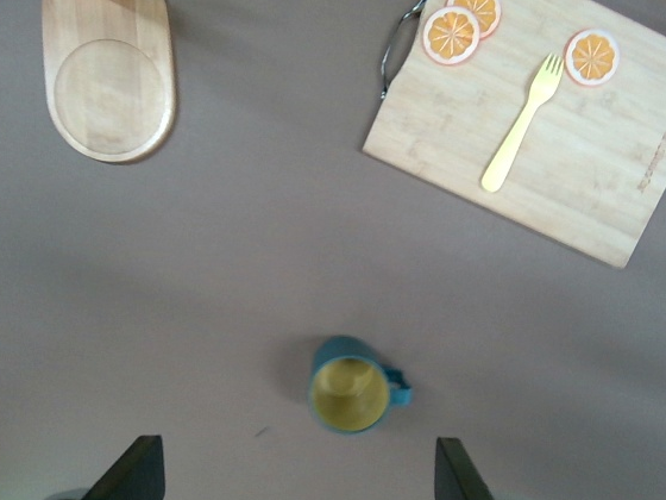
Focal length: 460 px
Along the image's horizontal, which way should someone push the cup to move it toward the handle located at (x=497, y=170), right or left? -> right
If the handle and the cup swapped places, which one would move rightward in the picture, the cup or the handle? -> the cup
